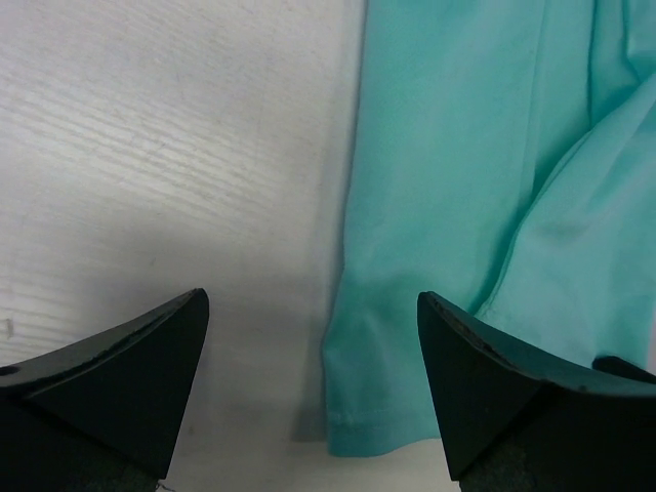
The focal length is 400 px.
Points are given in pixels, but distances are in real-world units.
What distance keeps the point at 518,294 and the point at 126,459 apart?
0.604 feet

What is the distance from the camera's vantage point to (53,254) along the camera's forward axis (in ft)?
0.437

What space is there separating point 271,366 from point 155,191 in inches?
3.20

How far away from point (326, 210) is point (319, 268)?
24 mm

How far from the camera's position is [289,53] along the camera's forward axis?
0.158 m

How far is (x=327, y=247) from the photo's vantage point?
0.170m

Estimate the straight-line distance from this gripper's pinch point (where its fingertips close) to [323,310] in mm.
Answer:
23

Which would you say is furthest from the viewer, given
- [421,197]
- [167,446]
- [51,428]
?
[421,197]

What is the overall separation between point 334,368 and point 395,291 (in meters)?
0.042

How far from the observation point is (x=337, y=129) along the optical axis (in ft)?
0.551

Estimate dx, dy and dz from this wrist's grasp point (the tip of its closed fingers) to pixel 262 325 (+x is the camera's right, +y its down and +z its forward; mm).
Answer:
(-20, 13, 12)

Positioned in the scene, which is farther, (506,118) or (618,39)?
(618,39)

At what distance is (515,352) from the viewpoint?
8.7 cm

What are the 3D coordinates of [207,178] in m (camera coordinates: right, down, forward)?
(-0.044, -0.027, 0.150)

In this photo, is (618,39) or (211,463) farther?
(618,39)

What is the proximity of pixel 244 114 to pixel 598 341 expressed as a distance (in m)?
0.226

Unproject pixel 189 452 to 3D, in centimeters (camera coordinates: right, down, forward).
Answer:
(-5.3, 7.8, 15.4)

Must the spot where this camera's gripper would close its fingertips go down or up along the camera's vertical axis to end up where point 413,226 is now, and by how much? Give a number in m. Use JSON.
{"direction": "up", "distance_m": 0.028}

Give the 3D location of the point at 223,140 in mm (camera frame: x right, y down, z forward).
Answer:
(-38, -41, 151)

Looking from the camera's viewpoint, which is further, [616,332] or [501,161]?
[616,332]

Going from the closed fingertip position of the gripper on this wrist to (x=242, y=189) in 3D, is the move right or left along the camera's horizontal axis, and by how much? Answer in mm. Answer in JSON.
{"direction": "left", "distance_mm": 27}

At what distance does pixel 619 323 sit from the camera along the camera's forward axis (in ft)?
0.767

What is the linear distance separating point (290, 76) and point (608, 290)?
0.707 feet

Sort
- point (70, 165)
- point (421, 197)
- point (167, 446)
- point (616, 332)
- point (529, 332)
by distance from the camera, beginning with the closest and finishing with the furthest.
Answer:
point (167, 446), point (70, 165), point (421, 197), point (529, 332), point (616, 332)

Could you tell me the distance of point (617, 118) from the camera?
217 mm

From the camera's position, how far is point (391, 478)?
0.626 ft

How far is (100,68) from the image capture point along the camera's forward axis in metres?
0.135
